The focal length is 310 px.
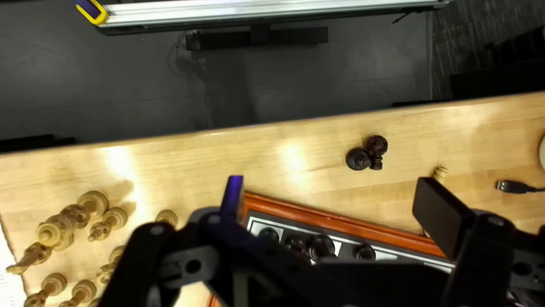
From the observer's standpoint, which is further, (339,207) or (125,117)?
(125,117)

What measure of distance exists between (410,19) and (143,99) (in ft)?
4.08

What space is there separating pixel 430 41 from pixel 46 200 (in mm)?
1469

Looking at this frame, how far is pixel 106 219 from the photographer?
0.39 m

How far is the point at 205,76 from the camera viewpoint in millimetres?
1392

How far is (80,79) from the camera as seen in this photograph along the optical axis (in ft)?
4.51

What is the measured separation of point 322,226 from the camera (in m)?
0.41

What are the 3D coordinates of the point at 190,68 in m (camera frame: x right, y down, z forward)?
(-0.363, -0.377, 1.385)

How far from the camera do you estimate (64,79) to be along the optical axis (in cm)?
137.2

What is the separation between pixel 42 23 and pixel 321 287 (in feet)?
5.63

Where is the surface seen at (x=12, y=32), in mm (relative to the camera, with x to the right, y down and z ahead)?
(-1116, -520, 1340)

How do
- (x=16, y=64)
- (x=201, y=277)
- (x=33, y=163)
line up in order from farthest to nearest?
1. (x=16, y=64)
2. (x=33, y=163)
3. (x=201, y=277)

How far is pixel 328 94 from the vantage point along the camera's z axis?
1.42m

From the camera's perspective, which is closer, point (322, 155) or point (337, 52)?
point (322, 155)

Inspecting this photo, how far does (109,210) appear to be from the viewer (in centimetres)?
39.8

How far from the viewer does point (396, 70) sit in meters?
1.42

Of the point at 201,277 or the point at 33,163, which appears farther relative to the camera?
the point at 33,163

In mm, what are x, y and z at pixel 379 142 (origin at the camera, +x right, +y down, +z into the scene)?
(137, -14, 402)

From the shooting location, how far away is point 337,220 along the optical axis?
1.355 ft

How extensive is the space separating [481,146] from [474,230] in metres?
0.39

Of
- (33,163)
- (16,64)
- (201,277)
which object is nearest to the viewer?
(201,277)

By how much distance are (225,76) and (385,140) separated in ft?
3.61

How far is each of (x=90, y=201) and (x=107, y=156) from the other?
2.31 inches
